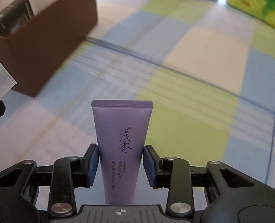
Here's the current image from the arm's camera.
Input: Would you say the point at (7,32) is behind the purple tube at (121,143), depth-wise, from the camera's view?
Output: yes
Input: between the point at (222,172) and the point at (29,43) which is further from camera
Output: The point at (29,43) is the farther one.
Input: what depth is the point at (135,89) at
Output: Somewhere near 0.31 m.
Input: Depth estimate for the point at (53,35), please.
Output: Close to 0.29 m.
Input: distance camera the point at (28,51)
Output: Close to 0.24 m.
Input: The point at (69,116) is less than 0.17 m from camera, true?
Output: no
